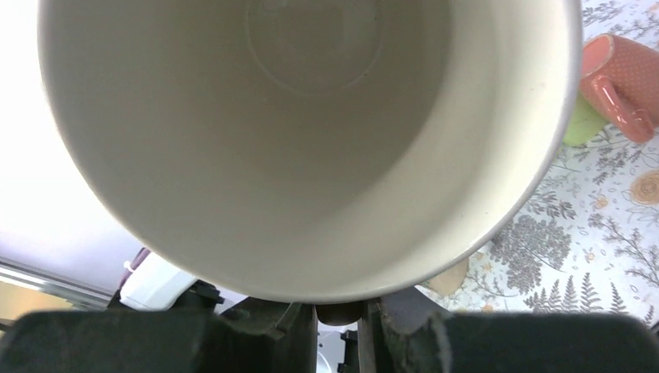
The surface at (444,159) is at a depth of 8.3 centimeters.
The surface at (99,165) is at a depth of 6.5 centimeters.
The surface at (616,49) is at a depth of 36.4 centimeters.
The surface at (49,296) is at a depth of 80.3 centimeters.
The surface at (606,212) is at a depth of 40.5 centimeters.
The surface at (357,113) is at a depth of 11.8 centimeters.
